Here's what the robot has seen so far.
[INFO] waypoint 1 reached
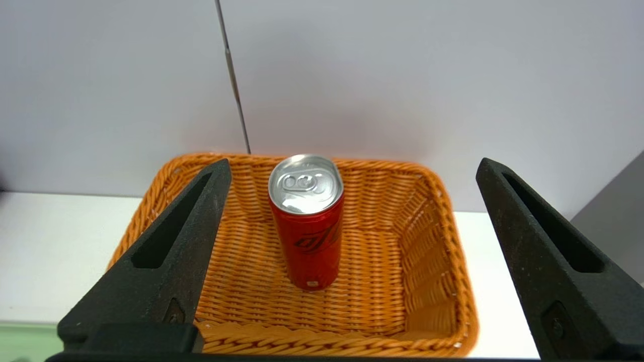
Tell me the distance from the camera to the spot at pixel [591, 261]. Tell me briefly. Depth: 7.6 centimetres.
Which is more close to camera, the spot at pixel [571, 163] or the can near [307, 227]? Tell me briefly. The can near [307, 227].
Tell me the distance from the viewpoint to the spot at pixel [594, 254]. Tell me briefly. About 7.6 centimetres.
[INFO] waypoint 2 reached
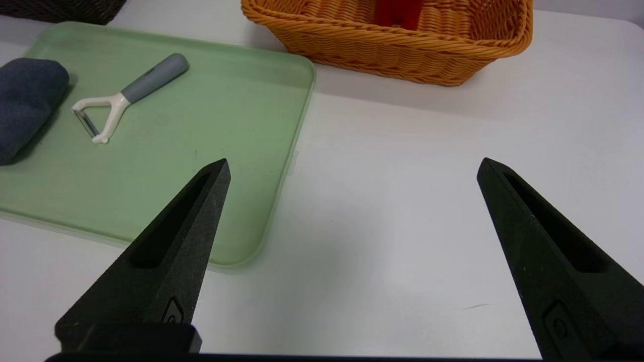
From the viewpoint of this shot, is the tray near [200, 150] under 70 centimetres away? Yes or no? yes
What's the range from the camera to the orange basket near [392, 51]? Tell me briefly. 34.5 centimetres, roughly.
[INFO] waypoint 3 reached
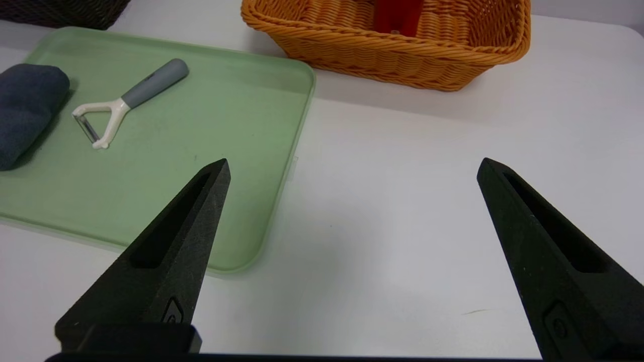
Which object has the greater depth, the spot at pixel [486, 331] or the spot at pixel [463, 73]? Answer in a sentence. The spot at pixel [463, 73] lies farther out.
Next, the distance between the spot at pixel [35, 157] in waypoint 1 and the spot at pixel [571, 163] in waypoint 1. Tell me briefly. 61.1 centimetres
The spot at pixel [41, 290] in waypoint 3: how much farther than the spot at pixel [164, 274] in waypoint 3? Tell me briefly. Approximately 23.2 centimetres.
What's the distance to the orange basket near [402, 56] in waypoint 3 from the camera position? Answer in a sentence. It's 33.8 centimetres away.
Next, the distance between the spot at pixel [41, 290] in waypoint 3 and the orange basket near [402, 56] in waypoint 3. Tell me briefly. Straight line: 41.9 centimetres.
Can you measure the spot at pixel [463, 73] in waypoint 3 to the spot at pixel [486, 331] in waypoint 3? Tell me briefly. Somewhere around 25.4 centimetres.
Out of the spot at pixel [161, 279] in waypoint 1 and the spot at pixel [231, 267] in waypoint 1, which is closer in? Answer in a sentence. That's the spot at pixel [161, 279] in waypoint 1.
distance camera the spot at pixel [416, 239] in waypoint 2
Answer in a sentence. The spot at pixel [416, 239] in waypoint 2 sits about 31.2 centimetres away.
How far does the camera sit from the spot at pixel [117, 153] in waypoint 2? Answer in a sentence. That's 36.1 centimetres.
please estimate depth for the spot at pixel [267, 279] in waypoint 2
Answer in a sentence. It's about 29.9 centimetres away.
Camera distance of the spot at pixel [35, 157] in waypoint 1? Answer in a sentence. The camera is 37.9 centimetres from the spot at pixel [35, 157] in waypoint 1.
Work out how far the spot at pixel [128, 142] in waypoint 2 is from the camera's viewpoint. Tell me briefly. Looks like 36.8 centimetres.
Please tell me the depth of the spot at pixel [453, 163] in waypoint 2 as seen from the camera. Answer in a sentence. Its depth is about 34.7 centimetres.
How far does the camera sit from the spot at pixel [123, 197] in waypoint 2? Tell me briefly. 33.7 centimetres.
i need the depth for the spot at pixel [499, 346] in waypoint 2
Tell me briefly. Somewhere near 26.9 centimetres.
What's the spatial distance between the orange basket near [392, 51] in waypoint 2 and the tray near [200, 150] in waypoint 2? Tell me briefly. approx 23.4 centimetres
